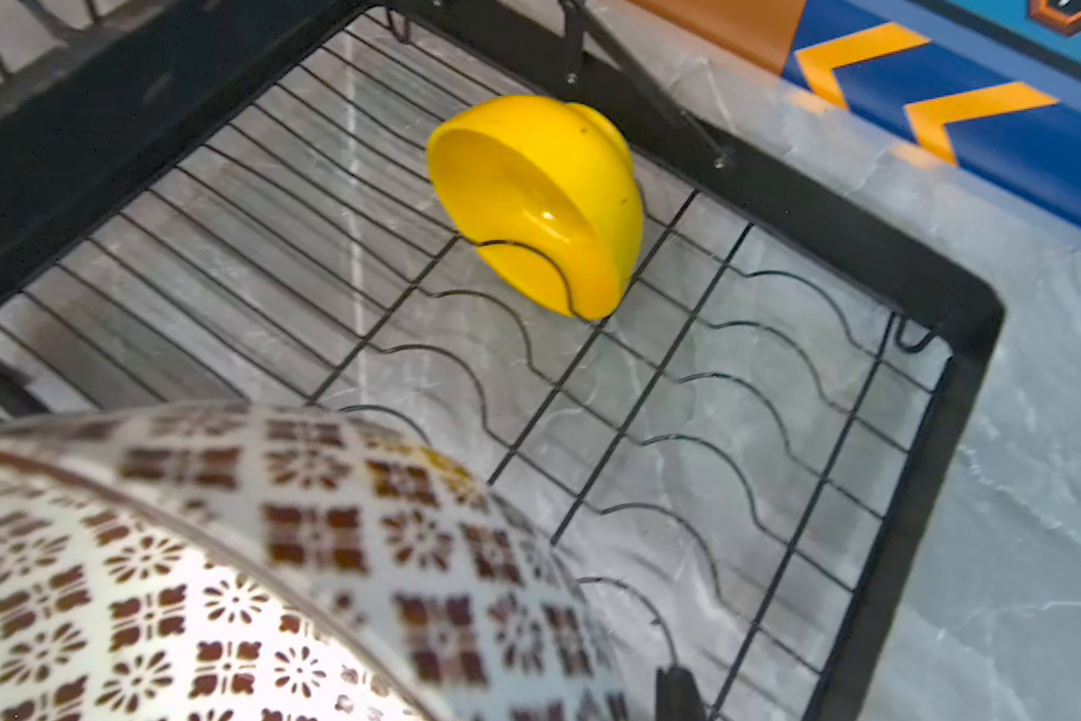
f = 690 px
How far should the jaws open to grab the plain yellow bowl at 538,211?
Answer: My estimate is 9.4cm.
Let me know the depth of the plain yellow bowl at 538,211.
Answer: Approximately 35.9cm.
